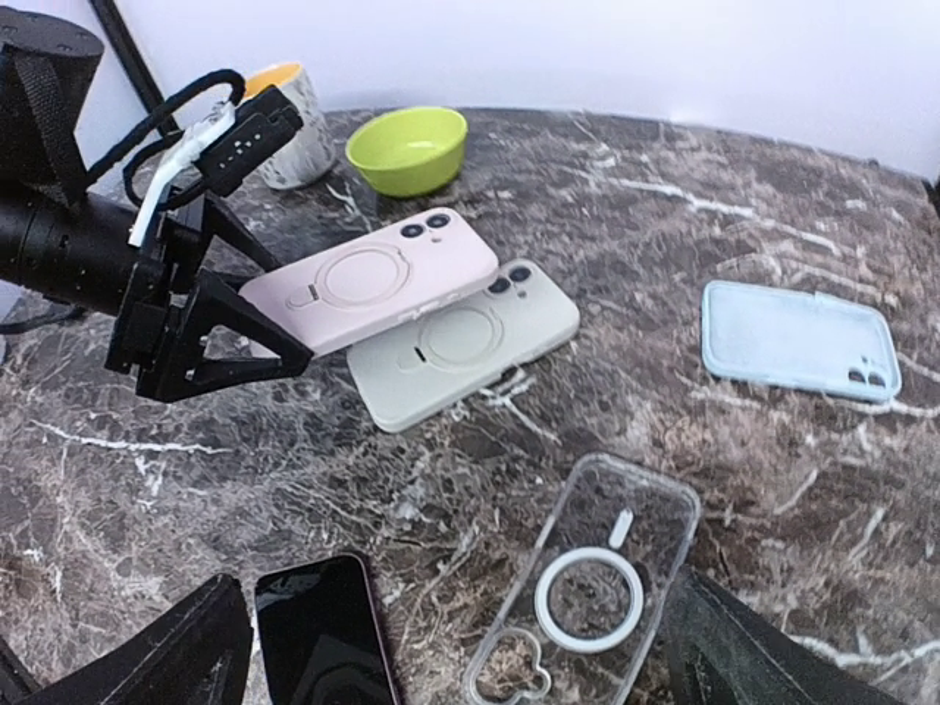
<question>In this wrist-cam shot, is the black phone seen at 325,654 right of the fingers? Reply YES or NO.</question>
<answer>NO</answer>
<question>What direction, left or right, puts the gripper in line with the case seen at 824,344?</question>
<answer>Right, that's it.</answer>
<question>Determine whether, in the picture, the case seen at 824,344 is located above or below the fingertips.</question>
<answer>The case seen at 824,344 appears above the fingertips in the picture.</answer>
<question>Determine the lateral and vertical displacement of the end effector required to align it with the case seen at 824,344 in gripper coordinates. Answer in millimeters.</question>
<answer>It's 252 mm to the right and 29 mm down in the gripper's frame.</answer>
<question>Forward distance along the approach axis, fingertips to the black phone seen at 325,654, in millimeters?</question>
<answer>76 mm more.</answer>
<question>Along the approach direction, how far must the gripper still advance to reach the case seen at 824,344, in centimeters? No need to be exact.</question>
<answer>20 cm.</answer>
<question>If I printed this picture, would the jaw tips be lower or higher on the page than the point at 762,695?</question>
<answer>In the picture, the jaw tips appear higher than the point at 762,695.</answer>
